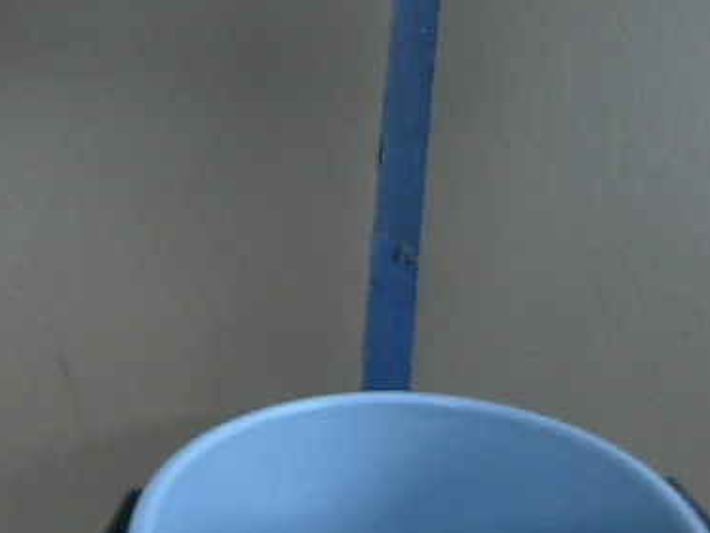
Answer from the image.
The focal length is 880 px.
Prompt: What's the camera's distance to point column 497, row 337, in inches? Number only.
Response: 7.4

Prompt: Range to point column 160, row 315, in inches? Number only.
Response: 6.9

Prompt: Between point column 408, row 516 and point column 497, row 337, how far is it, in inches? Number only.
Response: 1.9

Prompt: So which is further, point column 408, row 516 or point column 543, row 406?
Response: point column 543, row 406

Prompt: What distance separates point column 90, row 166 from the camera, in inches? Number only.
Response: 6.8

Prompt: How far away from the viewer does point column 427, row 345 sit, in inches? Number only.
Response: 7.3

Prompt: From where this photo was taken, how far away is point column 212, row 65, in inches? Number only.
Response: 6.9

Prompt: How much is the distance from point column 90, row 166 to point column 543, row 406, in inches? Number only.
Response: 4.2

